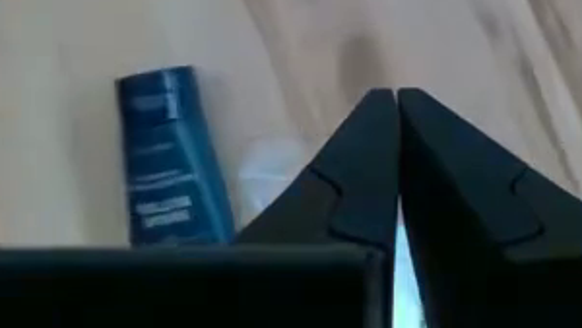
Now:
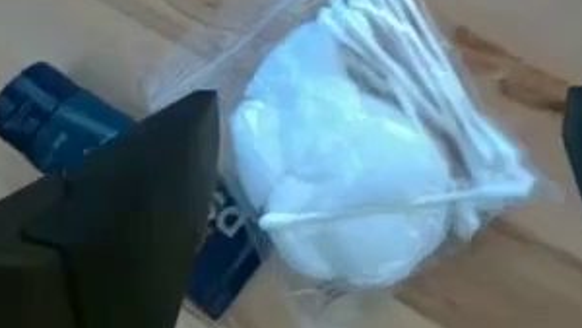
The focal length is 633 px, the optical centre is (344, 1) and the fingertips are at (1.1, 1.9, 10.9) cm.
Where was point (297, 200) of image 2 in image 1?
out of view
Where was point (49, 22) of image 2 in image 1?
[214, 37]
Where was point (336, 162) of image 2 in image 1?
out of view
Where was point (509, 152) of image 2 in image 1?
out of view
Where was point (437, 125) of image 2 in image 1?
out of view
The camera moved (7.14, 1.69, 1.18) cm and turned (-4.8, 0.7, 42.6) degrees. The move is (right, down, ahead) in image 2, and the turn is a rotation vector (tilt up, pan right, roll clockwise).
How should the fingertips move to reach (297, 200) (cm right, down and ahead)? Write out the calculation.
In image 1: out of view, so can't triangulate
Depth ≈ 17.8 cm
Right of the camera = (x − centre x) × depth ÷ focal length = (297 − 344) × 17.8 ÷ 633 = -1.3 cm
Down from the camera = (y − centre y) × depth ÷ focal length = (200 − 1) × 17.8 ÷ 633 = 5.6 cm
From the fingertips = (right, down, depth) − fingertips = (-1.3, 5.6, 17.8) − (1.1, 1.9, 10.9) = (-2.4, 3.7, 6.9) cm
If I closed now, would that point be between the fingertips? no
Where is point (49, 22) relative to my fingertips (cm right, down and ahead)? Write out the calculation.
In image 1: (214, 37)
Lens distortion: small
Without the rotation = (214, 37) rotated by (4.8, -0.7, -42.6) degrees = (247, 70)
Shift in x = 247 − 49 = 198 px
Pixels from centre = 247 − 344 = -97 px
Depth = (focal length × move right − pixels from centre × move ahead) ÷ shift = (633 × 7.14 − (-97) × 1.18) ÷ 198 = (4519.62 − (-114.46)) ÷ 198 = 4634.08 ÷ 198 = 23.4 cm
Right of the camera = (x − centre x) × depth ÷ focal length = (49 − 344) × 23.4 ÷ 633 = -10.9 cm
Down from the camera = (y − centre y) × depth ÷ focal length = (22 − 1) × 23.4 ÷ 633 = 0.8 cm
From the fingertips = (right, down, depth) − fingertips = (-10.9, 0.8, 23.4) − (1.1, 1.9, 10.9) = (-12.0, -1.1, 12.5) cm
If I closed now, would that point be between the fingertips? no
